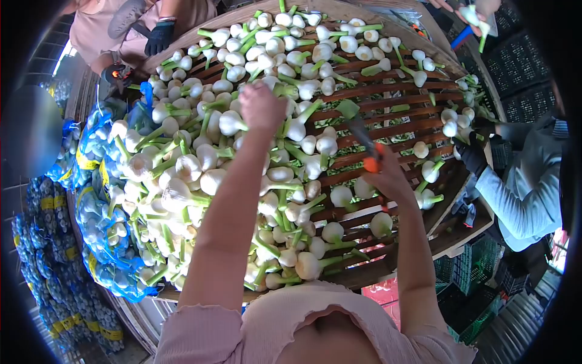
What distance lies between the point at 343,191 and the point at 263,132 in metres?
0.29

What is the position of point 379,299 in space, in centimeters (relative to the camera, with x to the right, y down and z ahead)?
(78.3, 95.6, 126.9)

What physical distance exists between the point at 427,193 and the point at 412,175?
0.08m

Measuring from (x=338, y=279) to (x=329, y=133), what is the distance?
0.39 m

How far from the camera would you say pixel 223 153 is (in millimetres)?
362

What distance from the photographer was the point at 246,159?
0.825 feet

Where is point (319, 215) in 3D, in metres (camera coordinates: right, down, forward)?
(0.084, 0.074, 0.498)

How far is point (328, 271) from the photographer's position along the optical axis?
0.50 meters

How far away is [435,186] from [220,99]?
69.8 cm

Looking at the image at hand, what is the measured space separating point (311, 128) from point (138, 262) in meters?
0.79

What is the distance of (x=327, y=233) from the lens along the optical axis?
475 mm

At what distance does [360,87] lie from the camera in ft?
1.50

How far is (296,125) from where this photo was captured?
430 millimetres

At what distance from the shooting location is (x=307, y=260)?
413mm

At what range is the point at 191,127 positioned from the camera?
440mm

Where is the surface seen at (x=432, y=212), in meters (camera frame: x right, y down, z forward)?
(0.421, 0.069, 0.428)

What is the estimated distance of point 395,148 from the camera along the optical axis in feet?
1.51
